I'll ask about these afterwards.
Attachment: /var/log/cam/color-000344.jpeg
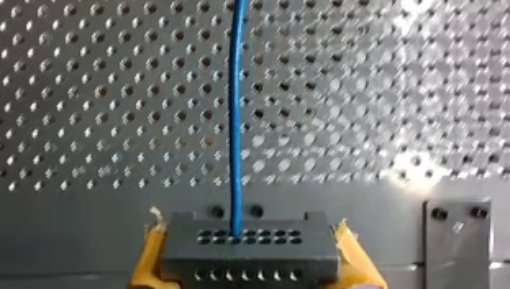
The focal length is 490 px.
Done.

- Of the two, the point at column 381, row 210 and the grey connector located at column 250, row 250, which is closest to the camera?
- the grey connector located at column 250, row 250
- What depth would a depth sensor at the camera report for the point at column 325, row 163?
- about 383 mm
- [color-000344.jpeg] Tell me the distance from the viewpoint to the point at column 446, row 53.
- about 384 mm
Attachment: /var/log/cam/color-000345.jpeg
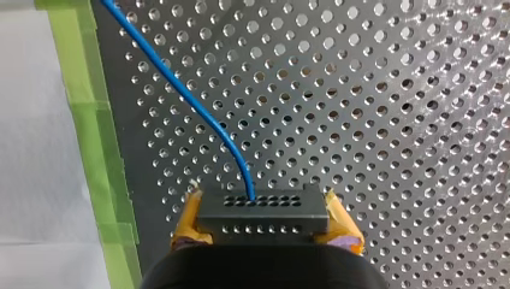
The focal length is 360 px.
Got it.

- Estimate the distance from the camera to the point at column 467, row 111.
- about 301 mm
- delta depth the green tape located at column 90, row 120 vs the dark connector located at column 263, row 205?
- about 214 mm
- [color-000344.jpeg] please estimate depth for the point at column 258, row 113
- about 385 mm
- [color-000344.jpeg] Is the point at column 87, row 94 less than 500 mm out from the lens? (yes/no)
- yes
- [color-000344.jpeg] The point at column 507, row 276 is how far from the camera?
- about 386 mm
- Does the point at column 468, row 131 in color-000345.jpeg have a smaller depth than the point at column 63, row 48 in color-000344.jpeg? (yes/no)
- yes
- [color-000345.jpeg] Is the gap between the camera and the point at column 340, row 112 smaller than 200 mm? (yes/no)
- no
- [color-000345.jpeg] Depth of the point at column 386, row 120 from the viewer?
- about 311 mm
